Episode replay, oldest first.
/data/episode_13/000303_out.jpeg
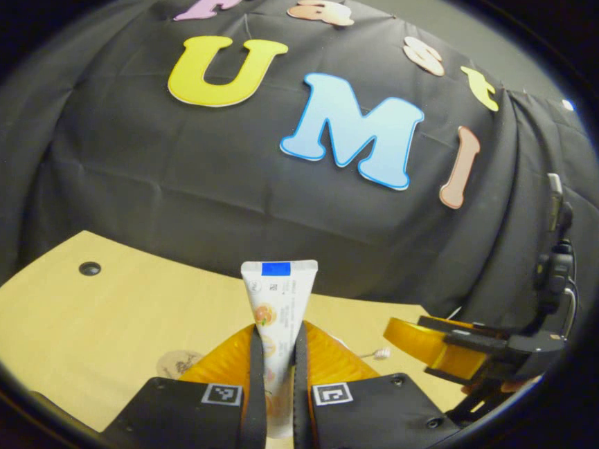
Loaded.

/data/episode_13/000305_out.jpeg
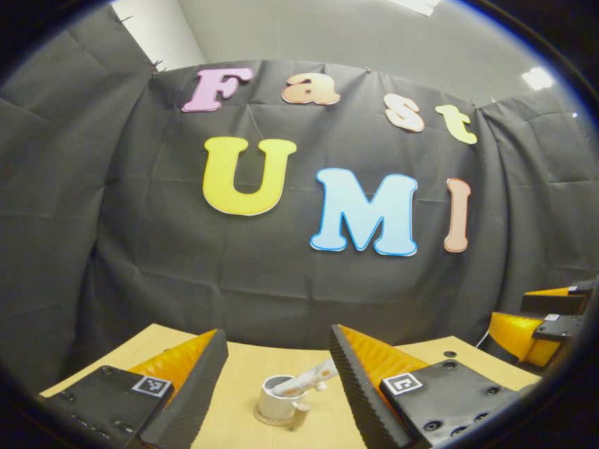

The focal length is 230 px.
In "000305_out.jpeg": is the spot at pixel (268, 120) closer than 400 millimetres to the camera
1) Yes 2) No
2
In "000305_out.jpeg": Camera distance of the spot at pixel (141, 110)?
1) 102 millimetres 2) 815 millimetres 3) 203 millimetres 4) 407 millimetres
2
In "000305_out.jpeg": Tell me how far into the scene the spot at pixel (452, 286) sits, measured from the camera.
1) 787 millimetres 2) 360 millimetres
1
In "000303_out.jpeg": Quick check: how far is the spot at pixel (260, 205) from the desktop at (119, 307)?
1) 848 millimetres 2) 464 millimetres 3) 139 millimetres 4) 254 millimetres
2
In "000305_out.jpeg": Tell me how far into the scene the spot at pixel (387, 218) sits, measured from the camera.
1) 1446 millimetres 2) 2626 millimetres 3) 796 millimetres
3
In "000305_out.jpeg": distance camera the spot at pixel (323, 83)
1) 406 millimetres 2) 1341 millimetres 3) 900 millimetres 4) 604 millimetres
3
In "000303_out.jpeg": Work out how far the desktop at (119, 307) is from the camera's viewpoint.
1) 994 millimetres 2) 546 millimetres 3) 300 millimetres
3
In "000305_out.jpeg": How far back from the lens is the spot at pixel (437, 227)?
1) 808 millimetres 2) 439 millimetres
1
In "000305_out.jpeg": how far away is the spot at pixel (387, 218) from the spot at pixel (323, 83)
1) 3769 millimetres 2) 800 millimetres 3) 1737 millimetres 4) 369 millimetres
2
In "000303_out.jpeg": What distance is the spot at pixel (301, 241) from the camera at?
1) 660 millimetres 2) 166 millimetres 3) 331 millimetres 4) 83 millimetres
1
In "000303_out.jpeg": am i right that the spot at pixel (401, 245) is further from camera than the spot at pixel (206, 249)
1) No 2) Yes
2
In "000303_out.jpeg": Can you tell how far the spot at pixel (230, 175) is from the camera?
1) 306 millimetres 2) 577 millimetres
2
